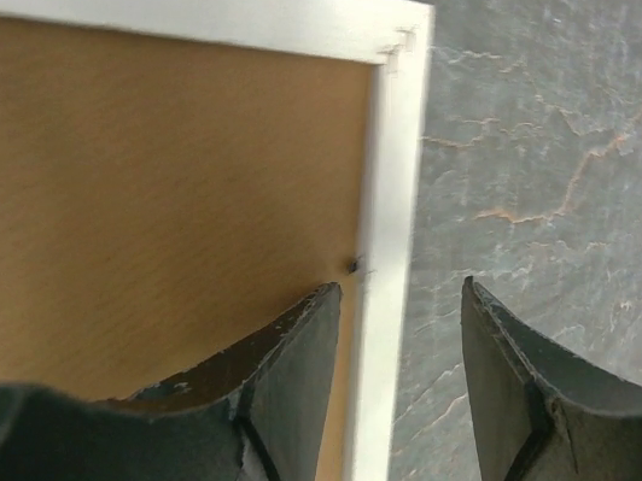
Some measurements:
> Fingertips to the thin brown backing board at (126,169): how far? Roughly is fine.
8 cm in a straight line.
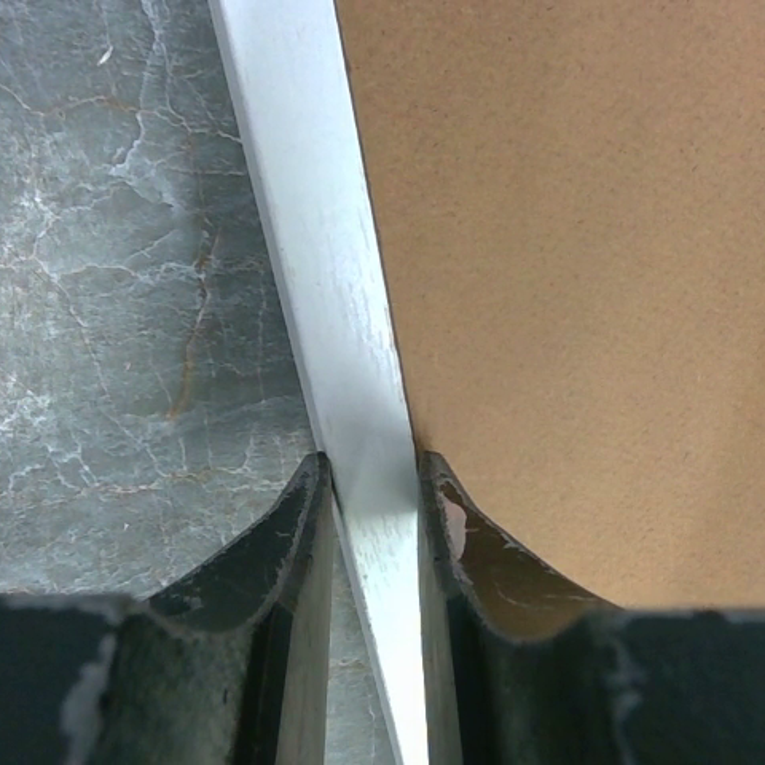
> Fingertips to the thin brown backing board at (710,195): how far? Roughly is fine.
9 cm in a straight line.
